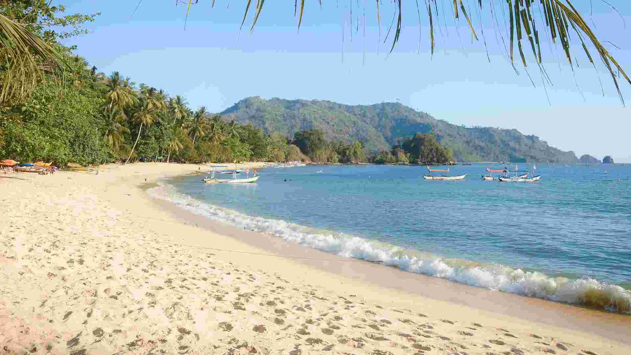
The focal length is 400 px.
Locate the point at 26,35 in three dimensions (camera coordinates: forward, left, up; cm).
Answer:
(186, 134, 66)

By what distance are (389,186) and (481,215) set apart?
87.0ft

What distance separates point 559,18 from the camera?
3.32ft

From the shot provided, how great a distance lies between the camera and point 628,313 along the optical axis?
23.8ft

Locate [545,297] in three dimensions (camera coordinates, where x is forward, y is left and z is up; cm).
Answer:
(812, -465, -242)

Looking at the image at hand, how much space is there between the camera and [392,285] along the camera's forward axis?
27.5 feet

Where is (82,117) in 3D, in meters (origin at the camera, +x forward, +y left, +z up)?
(31.59, 18.29, 4.71)

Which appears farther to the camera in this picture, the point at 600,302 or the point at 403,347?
the point at 600,302

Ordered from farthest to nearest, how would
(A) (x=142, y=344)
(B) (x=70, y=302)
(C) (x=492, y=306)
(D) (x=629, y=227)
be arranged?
1. (D) (x=629, y=227)
2. (C) (x=492, y=306)
3. (B) (x=70, y=302)
4. (A) (x=142, y=344)

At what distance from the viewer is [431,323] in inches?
216

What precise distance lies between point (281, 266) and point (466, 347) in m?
5.37

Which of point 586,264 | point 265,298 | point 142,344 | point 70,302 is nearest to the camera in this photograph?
point 142,344

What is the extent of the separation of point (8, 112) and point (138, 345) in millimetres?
16126

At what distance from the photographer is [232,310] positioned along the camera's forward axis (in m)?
4.98

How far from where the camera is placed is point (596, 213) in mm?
24844

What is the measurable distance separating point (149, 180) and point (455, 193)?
3137cm

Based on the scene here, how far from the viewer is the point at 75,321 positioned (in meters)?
4.10

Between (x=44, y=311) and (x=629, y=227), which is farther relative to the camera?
(x=629, y=227)

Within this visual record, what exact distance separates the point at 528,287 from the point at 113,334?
7889 millimetres

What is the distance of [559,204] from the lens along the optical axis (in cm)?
2972

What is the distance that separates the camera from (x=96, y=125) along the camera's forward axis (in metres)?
41.0

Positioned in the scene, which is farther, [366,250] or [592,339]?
[366,250]

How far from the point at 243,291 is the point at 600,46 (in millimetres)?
5757
